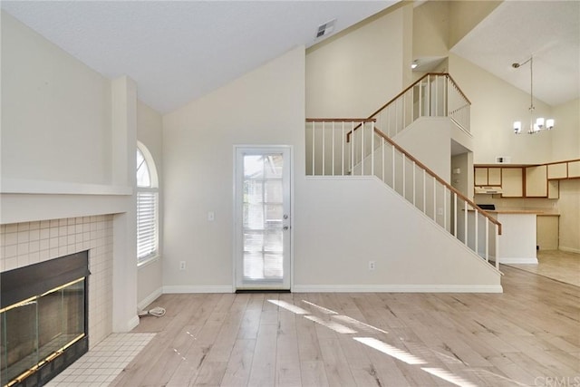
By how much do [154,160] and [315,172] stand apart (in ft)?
9.82

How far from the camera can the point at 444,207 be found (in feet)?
15.1

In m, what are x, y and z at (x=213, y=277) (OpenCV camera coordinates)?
(-1.09, 1.19, 3.99)

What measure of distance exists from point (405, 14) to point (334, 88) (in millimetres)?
2132

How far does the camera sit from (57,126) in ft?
7.00

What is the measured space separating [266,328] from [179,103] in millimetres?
3072

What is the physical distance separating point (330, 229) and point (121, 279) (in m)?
2.58

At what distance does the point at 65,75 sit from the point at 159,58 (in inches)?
34.2

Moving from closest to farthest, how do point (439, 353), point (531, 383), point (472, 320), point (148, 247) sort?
point (531, 383) < point (439, 353) < point (472, 320) < point (148, 247)

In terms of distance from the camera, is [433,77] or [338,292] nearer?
[338,292]

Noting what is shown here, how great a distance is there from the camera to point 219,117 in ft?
13.1

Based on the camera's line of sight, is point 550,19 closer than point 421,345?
No

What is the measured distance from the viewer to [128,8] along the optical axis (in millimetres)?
2123

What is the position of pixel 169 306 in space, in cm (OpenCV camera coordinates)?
(-150, 140, 349)

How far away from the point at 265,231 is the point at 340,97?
11.6 feet

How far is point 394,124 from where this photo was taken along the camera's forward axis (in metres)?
5.86

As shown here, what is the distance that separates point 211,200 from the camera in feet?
13.1

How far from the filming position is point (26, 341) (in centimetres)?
192

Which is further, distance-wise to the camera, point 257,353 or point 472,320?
point 472,320

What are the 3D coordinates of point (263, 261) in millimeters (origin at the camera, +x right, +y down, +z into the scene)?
(-381, 970, 4020)

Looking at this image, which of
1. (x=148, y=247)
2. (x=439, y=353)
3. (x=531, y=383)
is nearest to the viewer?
(x=531, y=383)

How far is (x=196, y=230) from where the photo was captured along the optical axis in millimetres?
3982

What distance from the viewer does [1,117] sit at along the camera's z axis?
5.52ft
